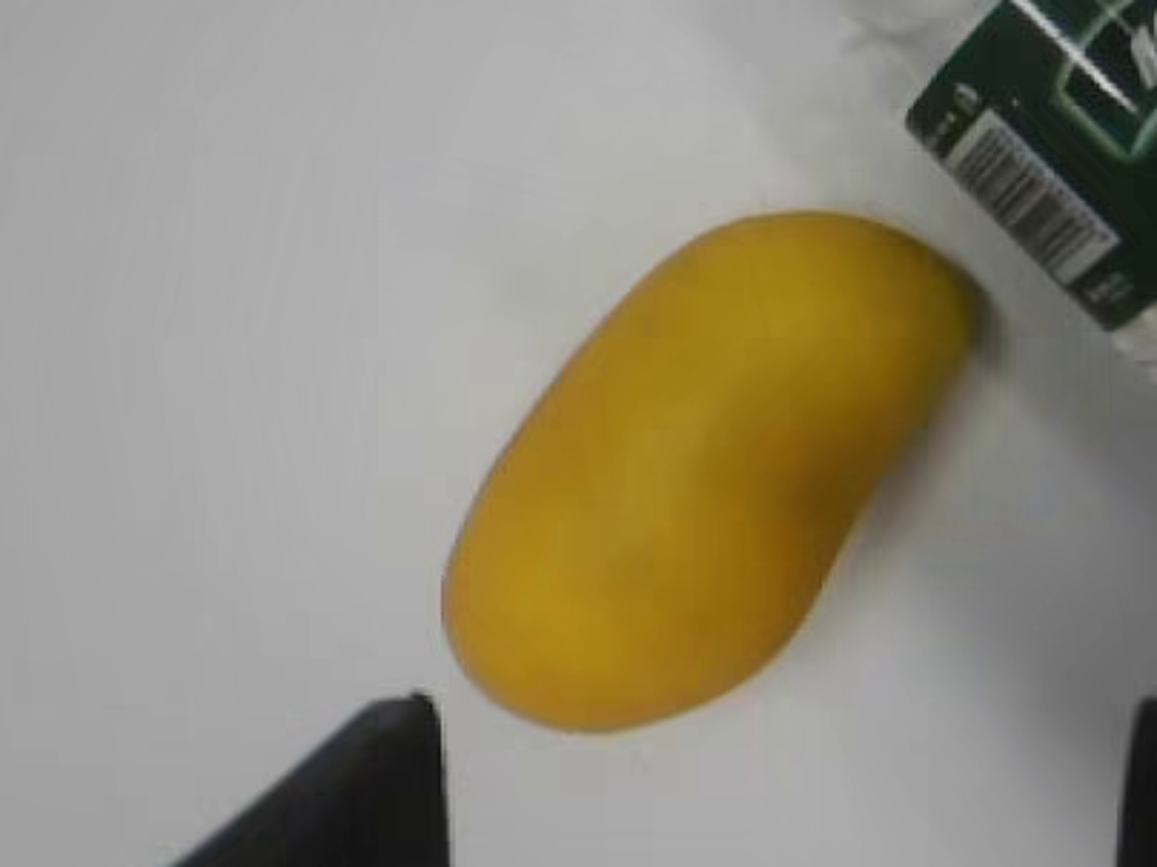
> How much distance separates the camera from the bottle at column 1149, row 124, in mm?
223
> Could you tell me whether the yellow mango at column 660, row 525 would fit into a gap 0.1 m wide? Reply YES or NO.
YES.
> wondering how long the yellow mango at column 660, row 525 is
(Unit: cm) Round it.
11
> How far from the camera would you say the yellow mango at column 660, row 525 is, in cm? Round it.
24
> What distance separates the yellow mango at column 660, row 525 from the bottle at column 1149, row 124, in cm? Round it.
10
